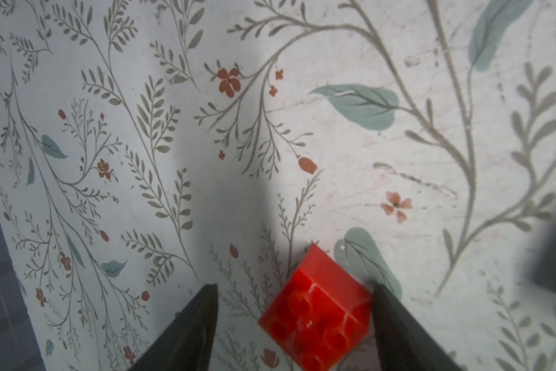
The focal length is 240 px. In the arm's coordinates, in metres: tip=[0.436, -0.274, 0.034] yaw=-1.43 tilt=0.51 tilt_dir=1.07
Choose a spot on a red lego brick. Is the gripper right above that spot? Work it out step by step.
Red lego brick: at (316, 320)
Where the gripper would land: (292, 295)
Error right in the picture ≈ 0.012 m
Error up in the picture ≈ -0.005 m
Picture right, in the arm's axes = (cos(yaw), sin(yaw)) = (cos(-1.43), sin(-1.43)) = (0.140, -0.990)
Picture up, in the arm's axes = (-sin(yaw), cos(yaw)) = (0.990, 0.140)
Move = error right × picture right + error up × picture up = 0.012 × (0.140, -0.990) + (-0.005) × (0.990, 0.140) = (-0.003, -0.013) m
Goal = tip + move = (0.436, -0.274) + (-0.003, -0.013) = (0.433, -0.287) m
Length of the move = √((-0.003)² + (-0.013)²) = 0.013 m
Lined up (within 0.02 m)? 0.013 < 0.02, so yes
